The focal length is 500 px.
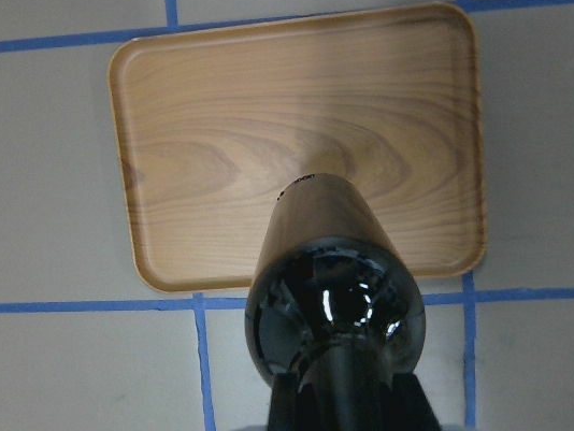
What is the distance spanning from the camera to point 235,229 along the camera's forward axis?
0.45 m

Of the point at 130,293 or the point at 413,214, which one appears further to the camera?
the point at 130,293

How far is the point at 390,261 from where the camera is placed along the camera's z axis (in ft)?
0.62

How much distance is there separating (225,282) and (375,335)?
293mm

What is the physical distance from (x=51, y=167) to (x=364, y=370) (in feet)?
1.32

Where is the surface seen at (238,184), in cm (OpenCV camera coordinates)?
(-4.3, -2.7, 43.9)

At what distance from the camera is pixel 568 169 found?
403mm

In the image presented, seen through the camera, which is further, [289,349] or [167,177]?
[167,177]

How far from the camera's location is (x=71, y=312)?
48.0cm

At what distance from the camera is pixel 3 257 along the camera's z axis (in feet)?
1.58

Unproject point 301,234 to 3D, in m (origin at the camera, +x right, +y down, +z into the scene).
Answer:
(0.006, 0.008, 0.209)

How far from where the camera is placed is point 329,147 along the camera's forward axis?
0.42 meters

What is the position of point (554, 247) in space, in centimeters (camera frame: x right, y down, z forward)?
(22.7, 2.7, 41.3)

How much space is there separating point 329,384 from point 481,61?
1.122 ft

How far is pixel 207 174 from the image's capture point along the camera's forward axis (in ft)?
1.45

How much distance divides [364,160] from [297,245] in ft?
0.79

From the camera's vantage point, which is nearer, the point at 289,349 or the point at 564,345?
the point at 289,349

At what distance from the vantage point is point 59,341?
0.49m

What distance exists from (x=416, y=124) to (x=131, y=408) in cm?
37.7

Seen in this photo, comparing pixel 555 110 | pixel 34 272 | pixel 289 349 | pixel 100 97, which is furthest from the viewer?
pixel 34 272

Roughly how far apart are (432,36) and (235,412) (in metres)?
0.38

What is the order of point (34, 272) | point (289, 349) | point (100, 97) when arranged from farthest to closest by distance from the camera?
1. point (34, 272)
2. point (100, 97)
3. point (289, 349)

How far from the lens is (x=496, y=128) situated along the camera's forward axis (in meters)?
0.41
